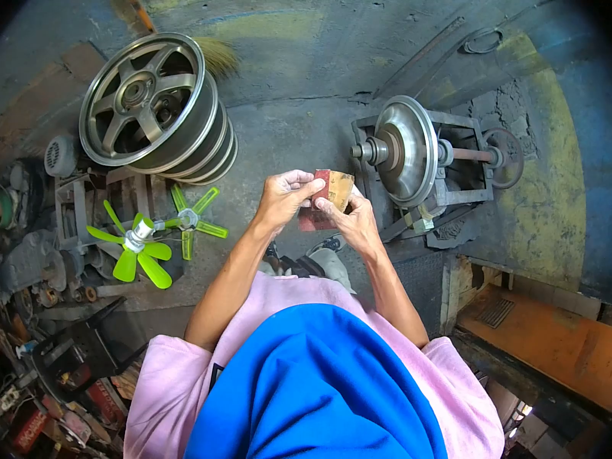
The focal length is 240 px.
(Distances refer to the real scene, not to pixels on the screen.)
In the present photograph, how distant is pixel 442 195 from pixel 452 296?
44.49 inches

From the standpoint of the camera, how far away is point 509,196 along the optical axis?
0.914m

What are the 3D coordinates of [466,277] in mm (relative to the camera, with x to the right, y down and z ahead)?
(1329, 378, 1578)

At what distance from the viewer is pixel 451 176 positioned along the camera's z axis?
131.1 centimetres

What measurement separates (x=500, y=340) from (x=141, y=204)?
7.323ft

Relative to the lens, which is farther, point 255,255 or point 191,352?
point 255,255

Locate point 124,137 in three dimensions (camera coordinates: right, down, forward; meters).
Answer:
(-0.658, -0.347, 0.620)

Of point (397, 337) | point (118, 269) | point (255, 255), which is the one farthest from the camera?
point (118, 269)

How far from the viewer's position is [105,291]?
0.862 m

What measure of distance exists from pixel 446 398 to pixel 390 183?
2.143 feet

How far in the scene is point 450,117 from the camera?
0.779 meters

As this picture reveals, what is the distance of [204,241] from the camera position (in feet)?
4.233

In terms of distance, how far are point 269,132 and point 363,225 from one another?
1103mm

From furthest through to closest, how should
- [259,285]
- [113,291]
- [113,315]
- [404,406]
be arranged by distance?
[113,315], [113,291], [259,285], [404,406]

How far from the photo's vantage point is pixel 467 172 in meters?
1.148

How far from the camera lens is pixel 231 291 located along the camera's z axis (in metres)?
0.348

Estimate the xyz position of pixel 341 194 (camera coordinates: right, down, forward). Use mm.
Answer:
(63, -62, 410)

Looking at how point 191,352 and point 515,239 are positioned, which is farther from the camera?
point 515,239

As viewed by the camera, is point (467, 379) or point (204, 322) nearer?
point (467, 379)

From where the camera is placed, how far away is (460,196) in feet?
2.594

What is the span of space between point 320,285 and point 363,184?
1.086 meters

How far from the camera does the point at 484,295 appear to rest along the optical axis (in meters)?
1.521

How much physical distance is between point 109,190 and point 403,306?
5.655 ft
